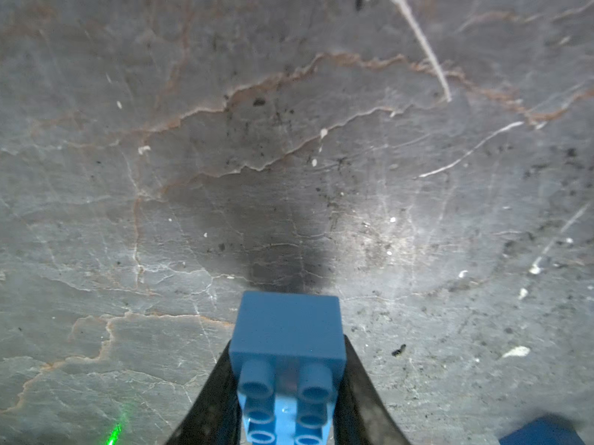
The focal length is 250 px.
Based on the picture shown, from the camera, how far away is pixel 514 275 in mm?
109

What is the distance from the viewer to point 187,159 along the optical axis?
87 mm

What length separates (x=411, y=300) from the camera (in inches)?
4.59

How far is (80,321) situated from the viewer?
128 mm

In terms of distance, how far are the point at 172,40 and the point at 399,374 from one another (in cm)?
17.4

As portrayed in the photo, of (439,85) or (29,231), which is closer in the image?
(439,85)

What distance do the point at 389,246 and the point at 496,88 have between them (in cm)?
5.9

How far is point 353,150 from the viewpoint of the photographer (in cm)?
8.6

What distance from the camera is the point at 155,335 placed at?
13.2 cm

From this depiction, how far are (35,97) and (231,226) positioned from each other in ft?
0.250

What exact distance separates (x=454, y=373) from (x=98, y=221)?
187mm

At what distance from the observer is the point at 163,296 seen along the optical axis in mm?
118

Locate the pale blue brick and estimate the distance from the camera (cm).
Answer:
[286,327], 7.5 cm

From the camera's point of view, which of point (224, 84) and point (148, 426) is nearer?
point (224, 84)

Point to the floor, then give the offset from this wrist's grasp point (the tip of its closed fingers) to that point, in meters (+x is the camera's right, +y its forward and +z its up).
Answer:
(202, 173), offset (-0.031, -0.007, 0.064)

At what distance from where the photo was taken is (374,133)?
8.3 cm

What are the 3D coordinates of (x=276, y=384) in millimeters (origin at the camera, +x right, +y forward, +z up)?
(-6, 72, -43)

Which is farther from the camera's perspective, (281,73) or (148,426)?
(148,426)

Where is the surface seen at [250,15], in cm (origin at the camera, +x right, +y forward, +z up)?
(-1.3, 6.8, 5.5)
